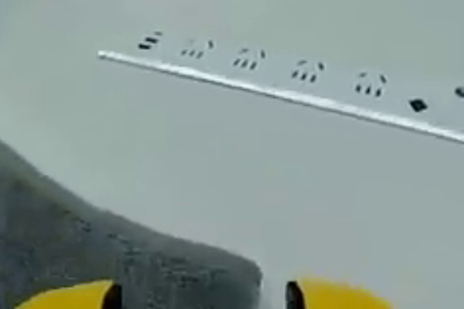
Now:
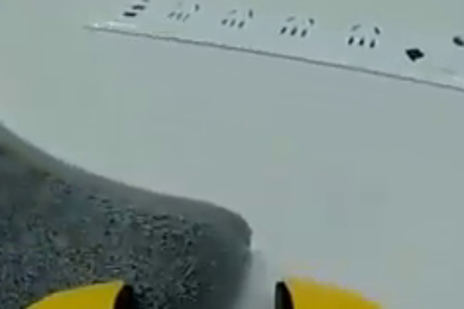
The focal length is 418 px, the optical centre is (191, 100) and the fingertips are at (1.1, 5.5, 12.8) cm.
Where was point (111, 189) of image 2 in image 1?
[130, 230]
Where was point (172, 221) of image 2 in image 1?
[189, 265]
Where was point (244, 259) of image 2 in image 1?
[255, 300]
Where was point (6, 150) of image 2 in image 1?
[26, 185]
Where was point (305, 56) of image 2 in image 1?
[313, 101]
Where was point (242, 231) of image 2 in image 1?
[254, 275]
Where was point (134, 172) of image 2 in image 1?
[153, 215]
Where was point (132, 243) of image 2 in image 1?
[151, 283]
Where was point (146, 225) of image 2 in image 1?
[164, 267]
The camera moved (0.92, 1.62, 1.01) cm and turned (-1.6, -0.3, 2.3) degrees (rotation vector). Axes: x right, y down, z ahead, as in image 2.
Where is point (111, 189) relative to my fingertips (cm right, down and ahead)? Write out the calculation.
In image 1: (130, 230)
Lens distortion: too large to triangulate
Estimated depth ≈ 16.5 cm
Right of the camera ≈ -3.3 cm
Down from the camera ≈ 3.7 cm
Offset = (right, down, depth) − fingertips = (-3.3, 3.7, 16.5) − (1.1, 5.5, 12.8) = (-4.4, -1.8, 3.7) cm
Would closing now pinch that exact spot? no
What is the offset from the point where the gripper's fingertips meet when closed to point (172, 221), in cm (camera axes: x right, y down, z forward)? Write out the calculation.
In image 1: (189, 265)
Lens distortion: too large to triangulate
Estimated depth ≈ 14.2 cm
Right of the camera ≈ -0.7 cm
Down from the camera ≈ 4.3 cm
Offset = (right, down, depth) − fingertips = (-0.7, 4.3, 14.2) − (1.1, 5.5, 12.8) = (-1.8, -1.2, 1.4) cm
Would closing now pinch that exact spot? maybe
